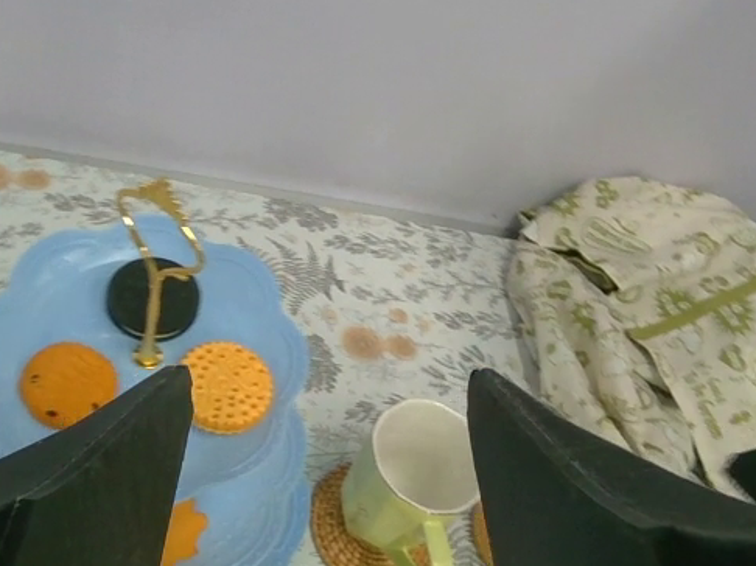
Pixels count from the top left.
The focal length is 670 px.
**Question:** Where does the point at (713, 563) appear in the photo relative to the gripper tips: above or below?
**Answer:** Below.

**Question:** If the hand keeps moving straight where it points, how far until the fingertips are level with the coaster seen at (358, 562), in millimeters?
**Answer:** 87 mm.

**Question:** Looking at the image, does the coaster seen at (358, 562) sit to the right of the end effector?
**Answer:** Yes.

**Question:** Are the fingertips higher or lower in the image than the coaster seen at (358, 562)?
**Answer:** Higher.

